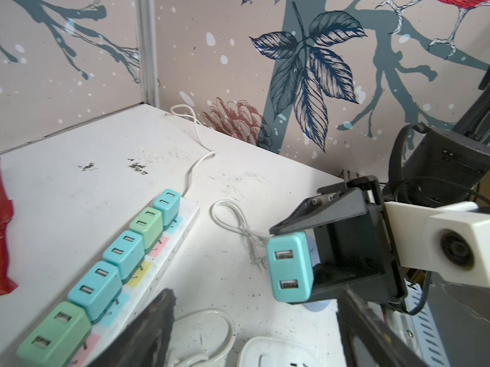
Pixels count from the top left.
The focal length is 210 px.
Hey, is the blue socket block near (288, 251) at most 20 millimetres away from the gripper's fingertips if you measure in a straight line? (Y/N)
N

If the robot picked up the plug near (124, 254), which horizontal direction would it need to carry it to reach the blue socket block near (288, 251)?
right

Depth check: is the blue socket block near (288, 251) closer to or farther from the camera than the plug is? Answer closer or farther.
closer

